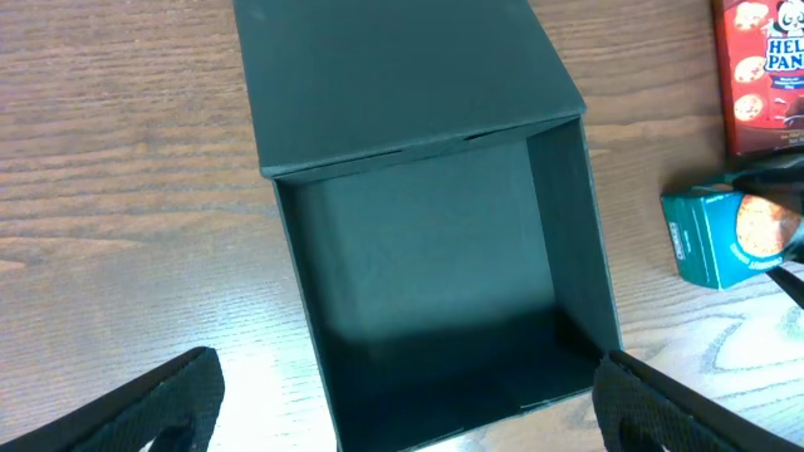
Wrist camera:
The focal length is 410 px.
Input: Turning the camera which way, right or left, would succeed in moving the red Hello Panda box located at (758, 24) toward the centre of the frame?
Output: right
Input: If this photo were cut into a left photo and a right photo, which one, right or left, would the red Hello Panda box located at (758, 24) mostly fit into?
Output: right
